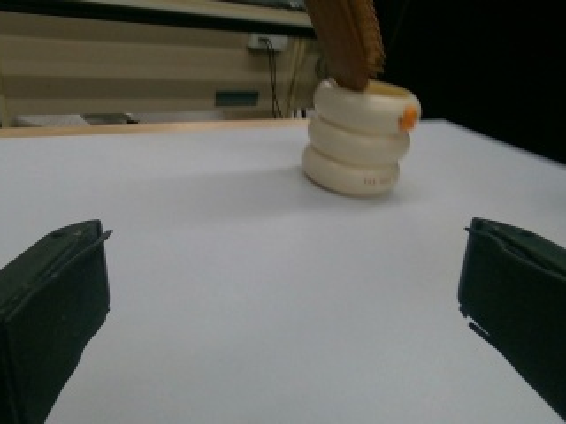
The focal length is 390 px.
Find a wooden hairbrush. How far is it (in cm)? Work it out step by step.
Location: (349, 48)
Edges: (322, 49), (379, 30)
Apparent span = √((379 - 322)² + (49 - 30)²) = 60 px
Actual span ≈ 5.0 cm
Distance from the camera = focal length · actual span / apparent span = 390 · 5.0 / 60 = 32.5 cm
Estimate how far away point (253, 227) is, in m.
0.315
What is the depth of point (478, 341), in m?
0.230
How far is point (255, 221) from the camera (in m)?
0.323
